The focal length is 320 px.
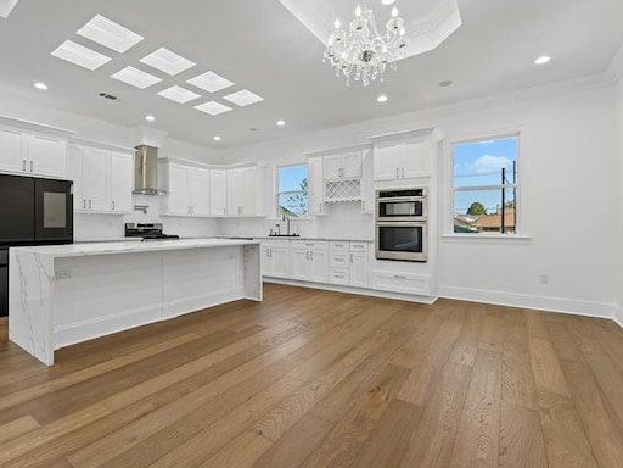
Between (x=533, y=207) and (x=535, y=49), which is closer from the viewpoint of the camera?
(x=535, y=49)

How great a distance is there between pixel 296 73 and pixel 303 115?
5.10ft

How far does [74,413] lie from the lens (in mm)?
1801

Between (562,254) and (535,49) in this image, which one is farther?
(562,254)

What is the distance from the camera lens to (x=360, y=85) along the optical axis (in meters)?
4.49

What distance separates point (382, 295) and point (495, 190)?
230cm

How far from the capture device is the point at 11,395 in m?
1.95

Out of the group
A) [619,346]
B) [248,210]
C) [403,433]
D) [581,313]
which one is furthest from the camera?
[248,210]

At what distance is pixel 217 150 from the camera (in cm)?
794

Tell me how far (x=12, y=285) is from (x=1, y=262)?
1.30m

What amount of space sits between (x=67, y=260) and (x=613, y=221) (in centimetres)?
618

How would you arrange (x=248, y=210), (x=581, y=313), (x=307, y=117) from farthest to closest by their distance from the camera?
1. (x=248, y=210)
2. (x=307, y=117)
3. (x=581, y=313)

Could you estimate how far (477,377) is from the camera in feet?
8.44

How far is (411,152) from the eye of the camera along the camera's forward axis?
5076 mm

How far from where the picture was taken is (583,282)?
453 cm

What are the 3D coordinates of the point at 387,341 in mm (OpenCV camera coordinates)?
(727, 1053, 3270)

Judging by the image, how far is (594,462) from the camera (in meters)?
1.69

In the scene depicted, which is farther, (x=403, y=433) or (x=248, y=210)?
(x=248, y=210)

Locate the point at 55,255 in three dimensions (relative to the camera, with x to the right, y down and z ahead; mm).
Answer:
(-1989, 164, 2345)

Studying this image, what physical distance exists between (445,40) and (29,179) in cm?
531

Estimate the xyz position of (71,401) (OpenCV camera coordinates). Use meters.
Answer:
(-1.52, 1.05, 1.92)

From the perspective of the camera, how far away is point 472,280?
5.16 metres

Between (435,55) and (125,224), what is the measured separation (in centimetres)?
563
